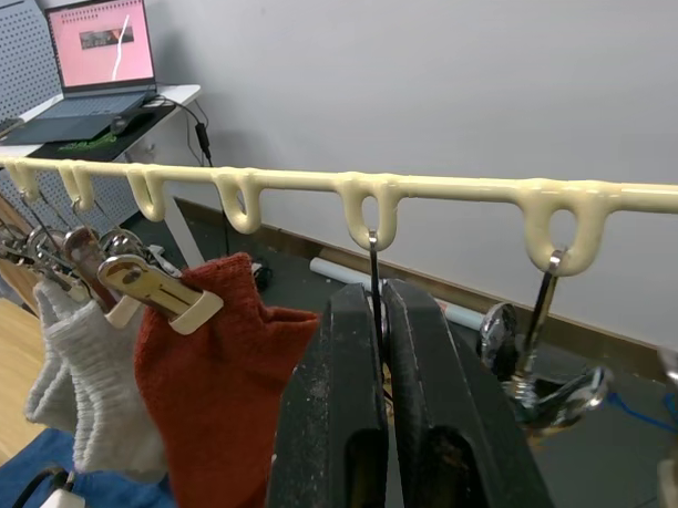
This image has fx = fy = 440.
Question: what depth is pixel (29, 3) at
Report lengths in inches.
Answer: 49.6

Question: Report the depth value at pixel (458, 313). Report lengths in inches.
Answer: 43.8

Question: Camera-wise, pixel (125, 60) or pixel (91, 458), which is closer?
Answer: pixel (91, 458)

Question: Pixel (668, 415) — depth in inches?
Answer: 35.1

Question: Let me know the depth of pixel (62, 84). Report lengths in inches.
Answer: 45.2

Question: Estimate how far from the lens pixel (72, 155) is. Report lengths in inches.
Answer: 35.1

